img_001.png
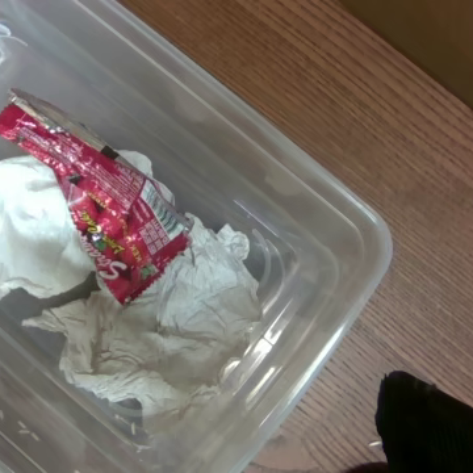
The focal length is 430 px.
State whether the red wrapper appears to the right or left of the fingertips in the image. Left.
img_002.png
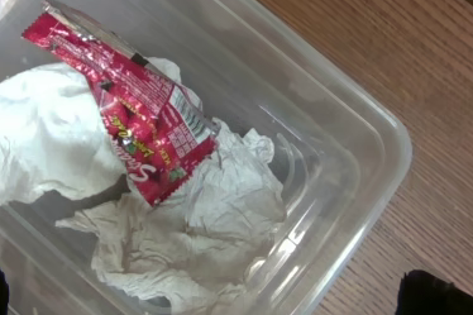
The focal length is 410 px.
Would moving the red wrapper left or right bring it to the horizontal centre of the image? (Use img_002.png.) Right.
